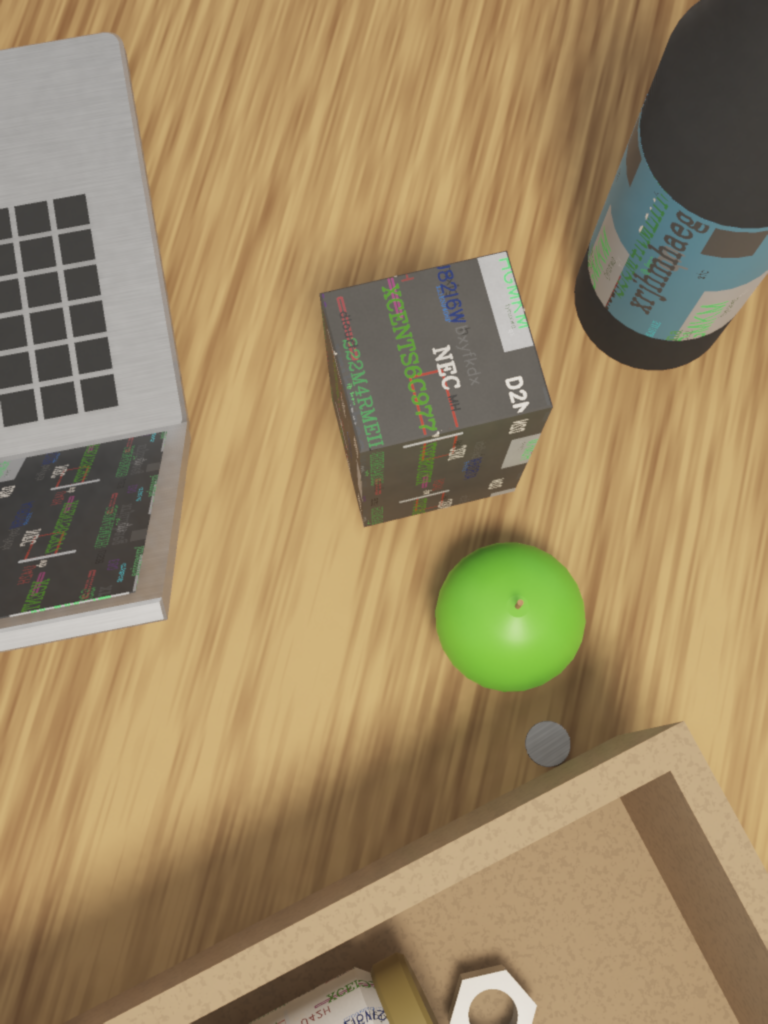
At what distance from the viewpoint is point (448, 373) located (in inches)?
17.25

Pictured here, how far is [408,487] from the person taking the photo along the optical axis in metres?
0.501

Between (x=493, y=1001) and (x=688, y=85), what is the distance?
0.373 meters

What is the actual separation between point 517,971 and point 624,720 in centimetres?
11.9

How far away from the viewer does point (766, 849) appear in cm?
52.4

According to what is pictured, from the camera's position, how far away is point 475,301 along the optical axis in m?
0.445

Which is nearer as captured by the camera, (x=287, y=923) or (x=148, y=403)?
(x=287, y=923)

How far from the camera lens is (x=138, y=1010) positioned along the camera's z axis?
1.298ft

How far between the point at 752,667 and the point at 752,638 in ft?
0.044

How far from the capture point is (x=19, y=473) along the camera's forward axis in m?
0.520

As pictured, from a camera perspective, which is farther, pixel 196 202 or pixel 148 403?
pixel 196 202

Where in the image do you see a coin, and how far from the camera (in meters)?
(547, 743), 0.532 meters

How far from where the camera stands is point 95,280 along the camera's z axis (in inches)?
22.45

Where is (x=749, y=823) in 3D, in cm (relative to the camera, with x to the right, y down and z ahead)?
(16.3, 13.9, 52.7)

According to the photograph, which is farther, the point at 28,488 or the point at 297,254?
the point at 297,254

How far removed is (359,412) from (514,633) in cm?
11.9

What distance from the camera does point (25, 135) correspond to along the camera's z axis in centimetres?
58.9

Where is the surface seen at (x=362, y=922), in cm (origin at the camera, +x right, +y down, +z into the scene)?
(-0.7, 14.0, 40.2)
